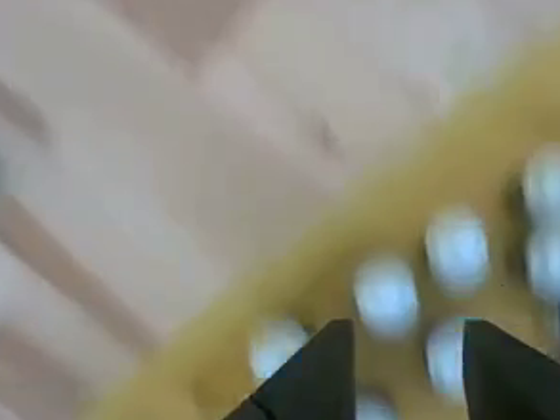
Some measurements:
1. Does pixel (364, 321) sit beyond the 18 in mark from the camera?
No
2. Would pixel (413, 218) be more than 10 in from the camera in this shot?
No
3. What is the Euclidean distance between pixel (413, 218) and pixel (85, 249)?
4.5 in
4. So how far away from us is pixel (85, 249) in this picture?
8.8 in
5. Tell me the distance from the viewpoint to pixel (494, 357).
3.4 in
6. If you stretched a string from pixel (207, 392) straight to pixel (81, 398), how long would it be?
1.7 in
7. What's the distance from my viewpoint to pixel (207, 392)?
8.5 in
